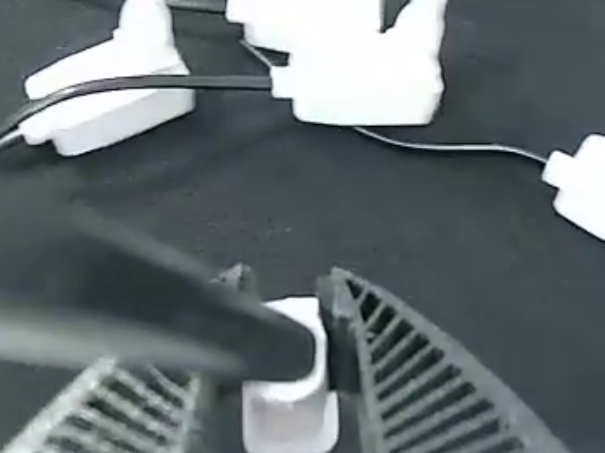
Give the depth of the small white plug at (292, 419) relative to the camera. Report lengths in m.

~0.12 metres

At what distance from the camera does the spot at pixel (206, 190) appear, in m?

~0.27 metres

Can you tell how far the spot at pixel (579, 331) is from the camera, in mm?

~238 millimetres

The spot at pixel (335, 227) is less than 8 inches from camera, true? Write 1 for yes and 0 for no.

0

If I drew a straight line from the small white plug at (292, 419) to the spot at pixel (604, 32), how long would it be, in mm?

~235 millimetres

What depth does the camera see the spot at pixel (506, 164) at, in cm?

~27 centimetres

